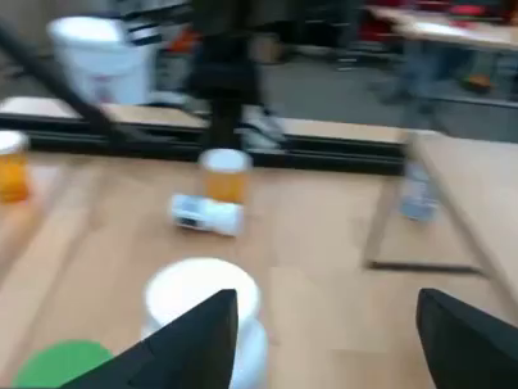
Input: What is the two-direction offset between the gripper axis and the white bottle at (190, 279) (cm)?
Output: left 5.8 centimetres; down 3.7 centimetres
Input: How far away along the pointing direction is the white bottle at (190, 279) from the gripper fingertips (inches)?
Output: about 3.4 inches
